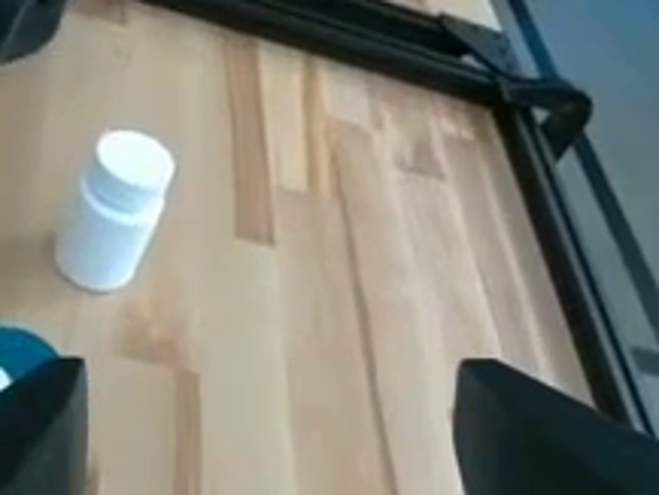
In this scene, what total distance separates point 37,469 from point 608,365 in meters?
0.526

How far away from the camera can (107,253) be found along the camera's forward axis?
0.444m

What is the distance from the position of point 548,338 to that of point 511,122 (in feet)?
0.648

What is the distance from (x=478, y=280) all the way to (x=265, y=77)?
19.1 cm

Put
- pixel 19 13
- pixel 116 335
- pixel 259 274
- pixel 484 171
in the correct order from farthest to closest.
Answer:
pixel 484 171 > pixel 259 274 > pixel 116 335 > pixel 19 13

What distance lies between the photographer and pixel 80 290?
0.458m

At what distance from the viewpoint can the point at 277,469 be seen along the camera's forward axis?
436mm

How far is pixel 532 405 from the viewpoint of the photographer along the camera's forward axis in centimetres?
9.7

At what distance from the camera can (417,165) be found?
65.4 centimetres

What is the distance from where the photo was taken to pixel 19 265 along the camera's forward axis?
0.451m

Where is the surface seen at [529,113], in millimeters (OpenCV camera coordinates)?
(139, -95, 727)

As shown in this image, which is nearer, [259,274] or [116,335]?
[116,335]

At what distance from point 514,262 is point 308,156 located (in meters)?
0.142

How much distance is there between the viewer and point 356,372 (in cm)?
50.0

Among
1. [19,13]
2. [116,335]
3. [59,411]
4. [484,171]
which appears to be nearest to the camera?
[59,411]

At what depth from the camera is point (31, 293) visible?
44.3cm

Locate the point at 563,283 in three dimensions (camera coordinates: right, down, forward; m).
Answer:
(0.138, 0.022, 0.619)

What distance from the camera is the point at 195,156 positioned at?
0.563m

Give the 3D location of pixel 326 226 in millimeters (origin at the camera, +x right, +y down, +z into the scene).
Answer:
(-4, -12, 569)

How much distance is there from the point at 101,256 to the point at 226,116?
181 millimetres

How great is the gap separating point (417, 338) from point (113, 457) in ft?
0.632
